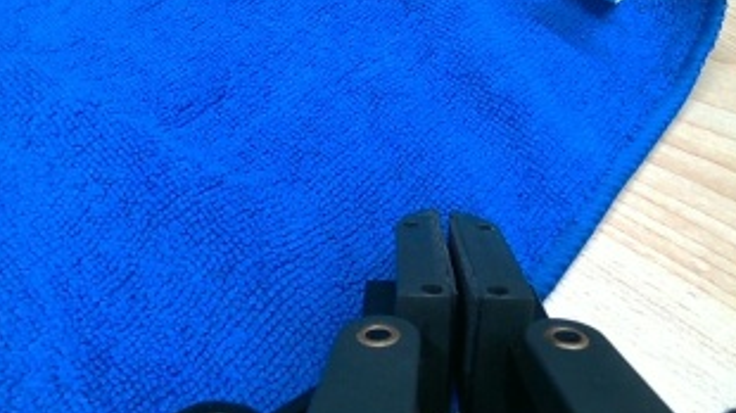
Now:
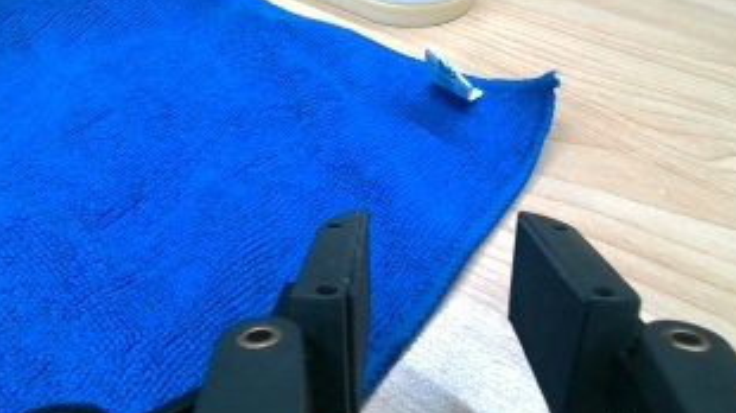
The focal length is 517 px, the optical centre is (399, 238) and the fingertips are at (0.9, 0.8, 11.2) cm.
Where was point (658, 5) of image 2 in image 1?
out of view
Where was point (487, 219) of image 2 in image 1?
[636, 150]
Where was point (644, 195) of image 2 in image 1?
out of view
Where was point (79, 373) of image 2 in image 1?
[171, 289]
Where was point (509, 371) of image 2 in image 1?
[652, 325]
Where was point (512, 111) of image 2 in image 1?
[663, 20]
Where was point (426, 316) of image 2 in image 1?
[570, 260]
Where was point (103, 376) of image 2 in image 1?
[200, 295]
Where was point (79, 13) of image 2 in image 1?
out of view
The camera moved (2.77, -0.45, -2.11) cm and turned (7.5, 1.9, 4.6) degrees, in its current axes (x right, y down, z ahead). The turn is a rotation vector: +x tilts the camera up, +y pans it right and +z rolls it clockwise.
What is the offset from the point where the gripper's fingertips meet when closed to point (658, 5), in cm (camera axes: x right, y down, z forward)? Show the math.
In image 1: out of view, so can't triangulate
Depth by eye ≈ 25.6 cm
Right of the camera ≈ 13.0 cm
Down from the camera ≈ -11.7 cm
From the fingertips = (right, down, depth) − fingertips = (13.0, -11.7, 25.6) − (0.9, 0.8, 11.2) = (12.1, -12.5, 14.4) cm
Between the fingers? no
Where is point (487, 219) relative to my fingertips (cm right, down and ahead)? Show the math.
In image 1: (636, 150)
Lens distortion: small
With the camera's turn undone = (636, 150) rotated by (-7.5, -1.9, -4.6) degrees = (607, 202)
Shift in x = 607 − 487 = 120 px
Pixels from centre = 607 − 399 = 208 px
Depth = (focal length × move right − pixels from centre × move ahead) / shift = (517 × 2.77 − 208 × (-2.11)) / 120 = (1432.09 − (-438.88)) / 120 = 1870.97 / 120 = 15.6 cm
Right of the camera = (x − centre x) × depth / focal length = (487 − 399) × 15.6 / 517 = 2.7 cm
Down from the camera = (y − centre y) × depth / focal length = (219 − 238) × 15.6 / 517 = -0.6 cm
From the fingertips = (right, down, depth) − fingertips = (2.7, -0.6, 15.6) − (0.9, 0.8, 11.2) = (1.8, -1.4, 4.4) cm
Between the fingers? no
